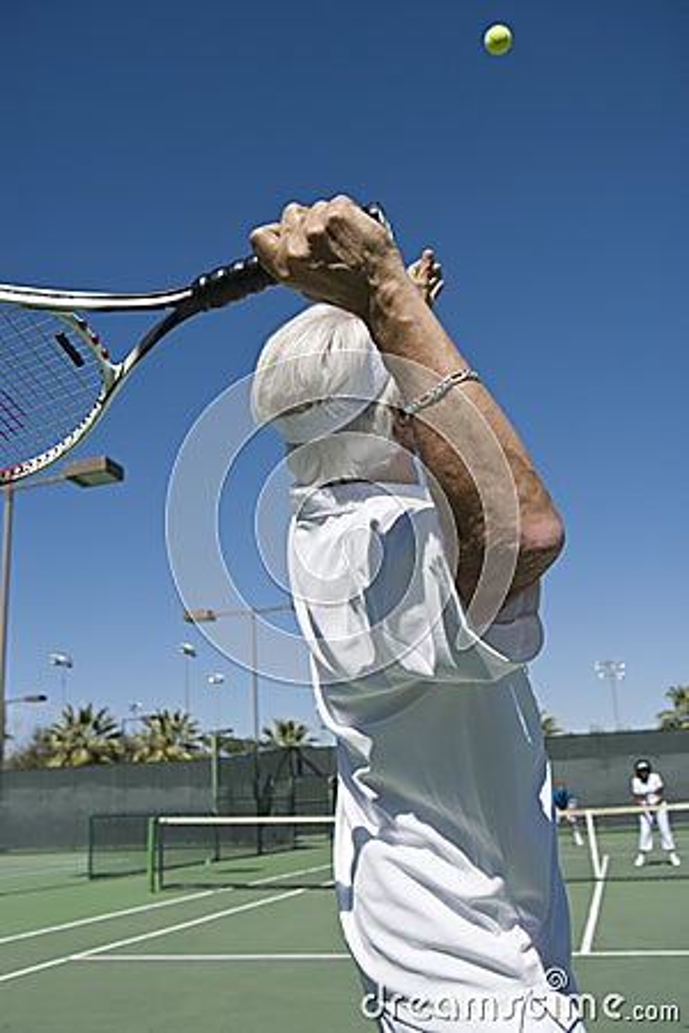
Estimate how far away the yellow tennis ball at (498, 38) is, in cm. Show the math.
Edge pixels: (497, 23), (497, 56)
Physical span ≈ 13.6 cm
Span in the image = 56 - 23 = 33 px
Focal length ≈ 1060 px
Depth = focal length × physical span / span in the image = 1060 × 13.6 / 33 = 436.8 cm
